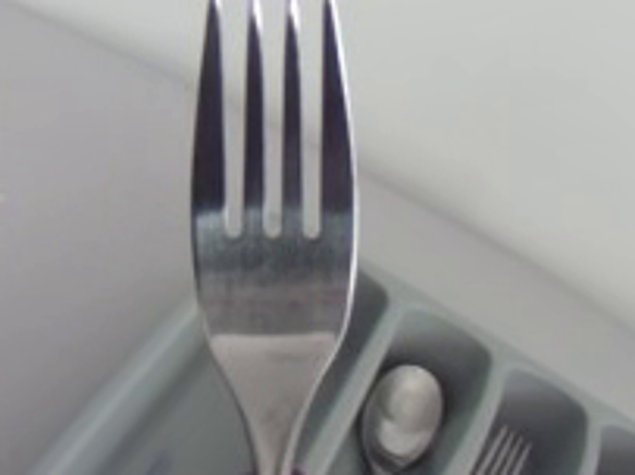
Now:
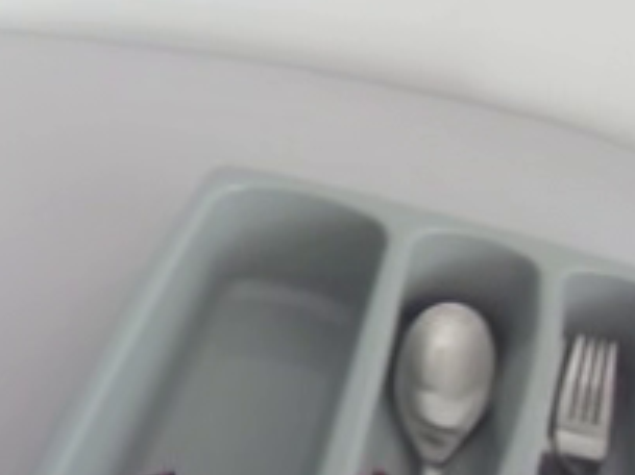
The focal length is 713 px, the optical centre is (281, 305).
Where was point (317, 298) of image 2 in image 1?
hidden
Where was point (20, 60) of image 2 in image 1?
[103, 69]
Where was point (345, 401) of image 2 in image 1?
[338, 404]
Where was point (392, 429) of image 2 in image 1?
[351, 447]
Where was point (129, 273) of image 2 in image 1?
[171, 273]
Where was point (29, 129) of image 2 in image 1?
[105, 131]
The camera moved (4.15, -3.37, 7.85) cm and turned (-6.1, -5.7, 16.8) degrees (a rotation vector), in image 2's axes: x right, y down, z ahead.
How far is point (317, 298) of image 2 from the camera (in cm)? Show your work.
Match in image 1: hidden, so can't triangulate
Estimated depth ≈ 32.7 cm
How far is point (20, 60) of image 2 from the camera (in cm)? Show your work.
Match in image 1: (103, 69)
Lens distortion: too large to triangulate
Estimated depth ≈ 50.0 cm
